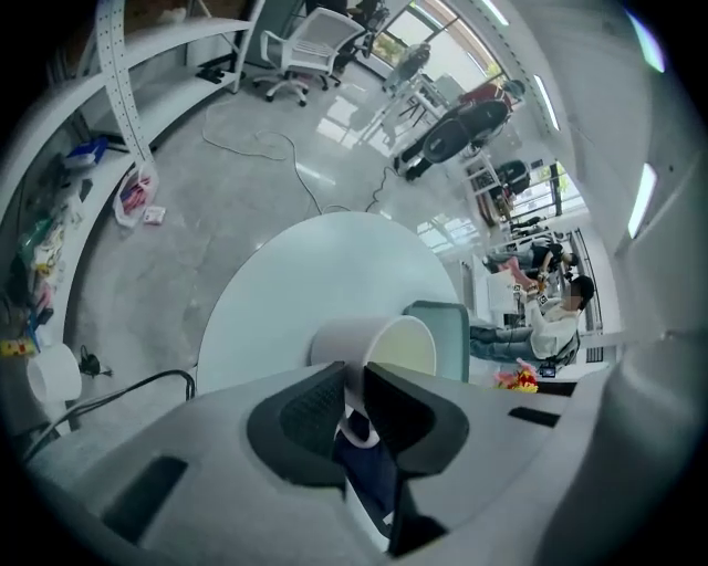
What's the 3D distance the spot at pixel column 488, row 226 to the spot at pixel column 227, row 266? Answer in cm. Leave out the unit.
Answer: 462.5
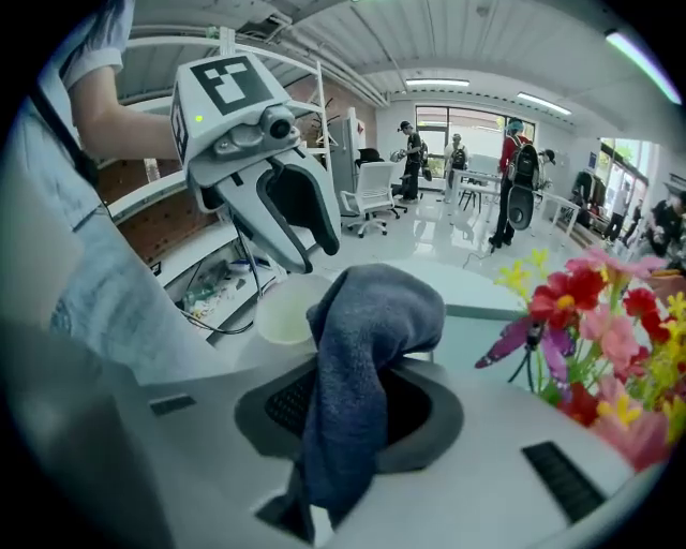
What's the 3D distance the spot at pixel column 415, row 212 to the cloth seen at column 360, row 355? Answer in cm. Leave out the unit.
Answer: 280.8
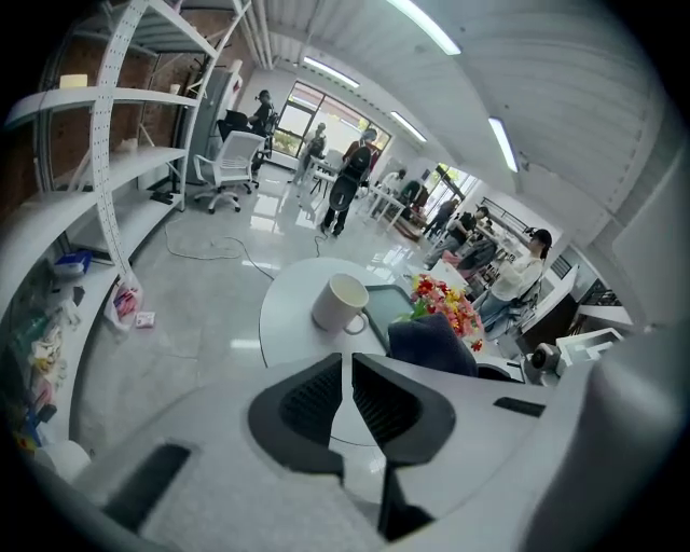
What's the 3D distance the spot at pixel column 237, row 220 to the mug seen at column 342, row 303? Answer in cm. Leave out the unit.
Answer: 173.1
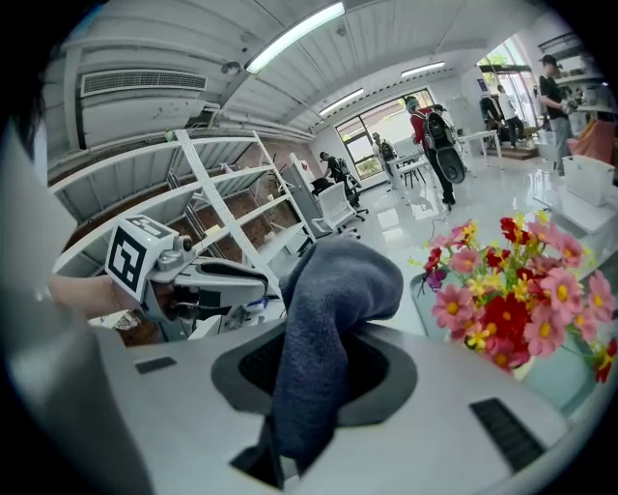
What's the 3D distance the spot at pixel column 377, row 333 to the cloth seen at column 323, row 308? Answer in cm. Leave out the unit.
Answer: 3.4
